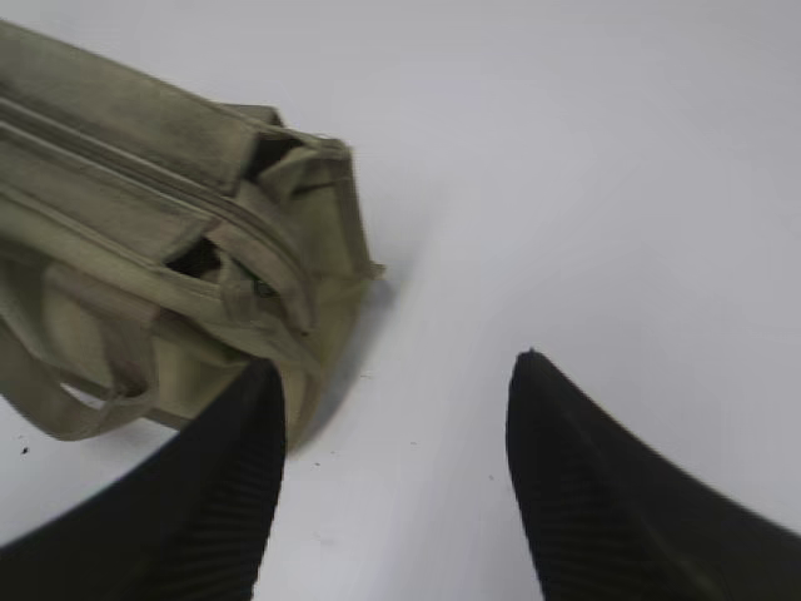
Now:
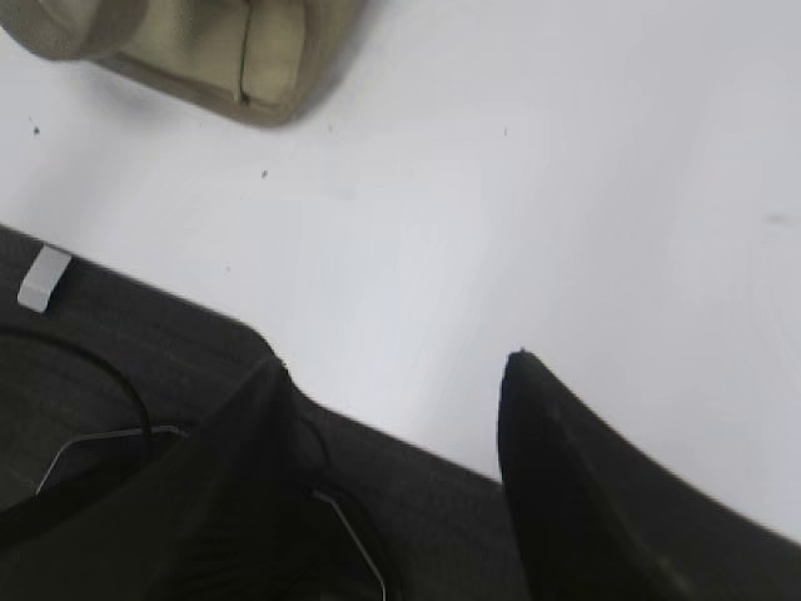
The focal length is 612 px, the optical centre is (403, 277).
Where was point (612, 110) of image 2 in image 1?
hidden
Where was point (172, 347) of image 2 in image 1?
hidden
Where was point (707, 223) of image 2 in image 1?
hidden
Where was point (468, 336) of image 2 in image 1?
out of view
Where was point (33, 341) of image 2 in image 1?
out of view
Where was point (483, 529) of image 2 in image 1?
out of view
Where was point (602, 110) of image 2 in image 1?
hidden
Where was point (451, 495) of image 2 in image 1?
out of view
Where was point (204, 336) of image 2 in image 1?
hidden
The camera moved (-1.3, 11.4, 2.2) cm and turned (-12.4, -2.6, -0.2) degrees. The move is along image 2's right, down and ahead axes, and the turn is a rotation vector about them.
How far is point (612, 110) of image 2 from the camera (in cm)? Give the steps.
Match in image 1: hidden, so can't triangulate
Estimated depth: about 36.6 cm
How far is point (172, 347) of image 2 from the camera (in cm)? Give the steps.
Match in image 1: hidden, so can't triangulate
Estimated depth: about 127.8 cm
